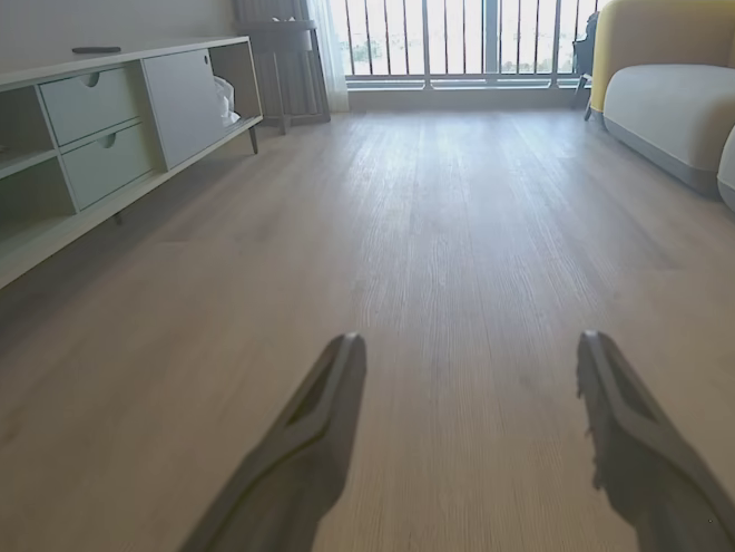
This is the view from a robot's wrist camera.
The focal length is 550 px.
### point (41, 139) further than 3 metres from cam
(yes/no)
No.

### point (223, 358) further than 2 metres from cam
(yes/no)
No.

### point (371, 444) further than 0.6 metres from cam
(yes/no)
Yes.

### point (13, 143) further than 2 metres from cam
(yes/no)
No.

### point (3, 349) further than 2 metres from cam
(yes/no)
No.

### point (624, 49) further than 1 metre from cam
(yes/no)
Yes.

### Distance of point (139, 206) from the lens?
The camera is 2.00 metres from point (139, 206).

